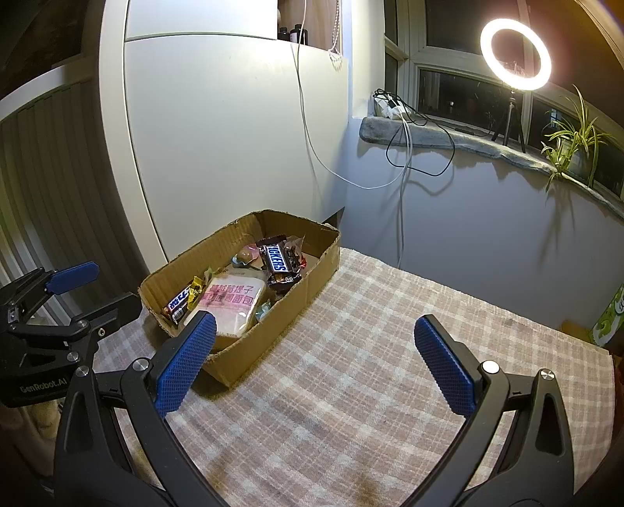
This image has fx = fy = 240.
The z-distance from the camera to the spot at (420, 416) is 18.1 cm.
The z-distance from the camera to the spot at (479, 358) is 22.5 cm.
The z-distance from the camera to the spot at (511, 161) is 44.6 cm.
